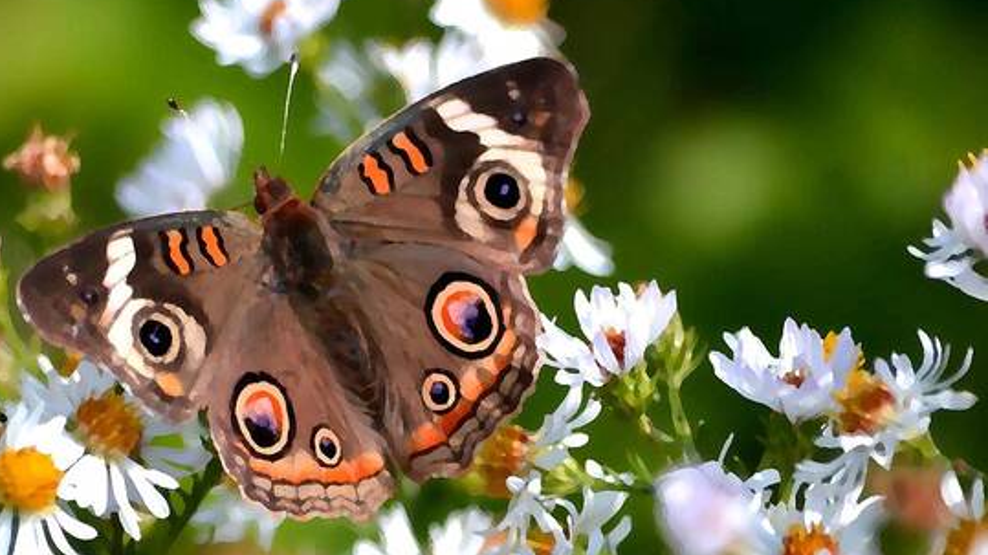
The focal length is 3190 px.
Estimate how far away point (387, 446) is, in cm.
27.1
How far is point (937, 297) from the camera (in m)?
0.40
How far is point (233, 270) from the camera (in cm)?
28.2
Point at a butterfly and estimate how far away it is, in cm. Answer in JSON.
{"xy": [341, 295], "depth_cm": 28.3}
